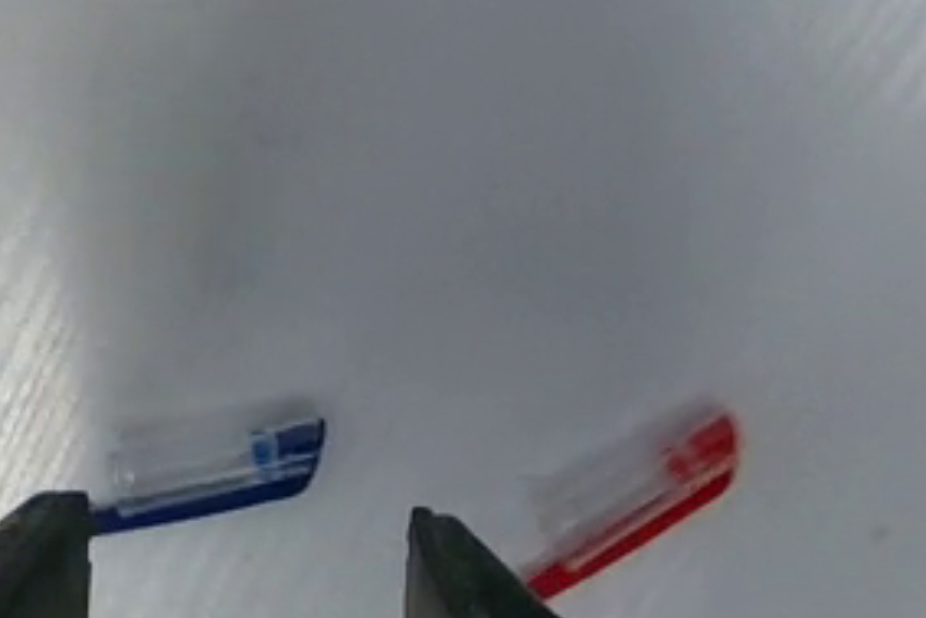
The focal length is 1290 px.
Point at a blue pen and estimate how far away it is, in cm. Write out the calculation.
Position in the image: (194, 469)
Endpoints: (112, 482), (322, 449)
Size in the image = √((322 - 112)² + (482 - 449)²) = 213 px
True size ≈ 3.5 cm
Depth = focal length · true size / size in the image = 1290 · 3.5 / 213 = 21.2 cm
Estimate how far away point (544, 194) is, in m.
0.21
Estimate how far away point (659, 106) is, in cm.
20.4
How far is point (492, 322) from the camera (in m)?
0.21
